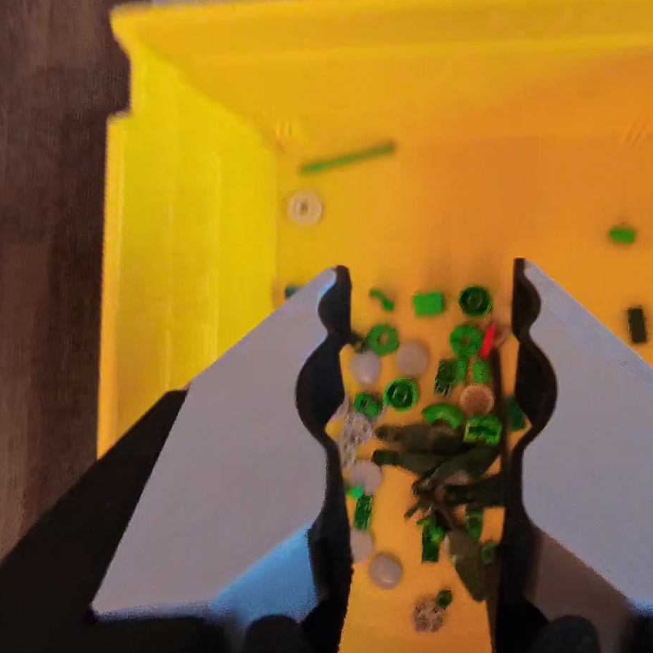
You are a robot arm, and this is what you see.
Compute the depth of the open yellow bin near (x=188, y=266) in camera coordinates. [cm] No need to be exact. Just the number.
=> 24
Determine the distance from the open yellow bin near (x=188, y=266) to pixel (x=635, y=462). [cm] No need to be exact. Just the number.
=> 19
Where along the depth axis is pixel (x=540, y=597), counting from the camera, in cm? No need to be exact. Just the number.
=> 7
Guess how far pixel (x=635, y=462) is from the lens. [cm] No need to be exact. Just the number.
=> 7
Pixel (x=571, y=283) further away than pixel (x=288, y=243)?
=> no
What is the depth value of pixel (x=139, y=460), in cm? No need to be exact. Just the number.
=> 9
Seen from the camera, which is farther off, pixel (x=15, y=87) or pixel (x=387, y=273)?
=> pixel (x=15, y=87)
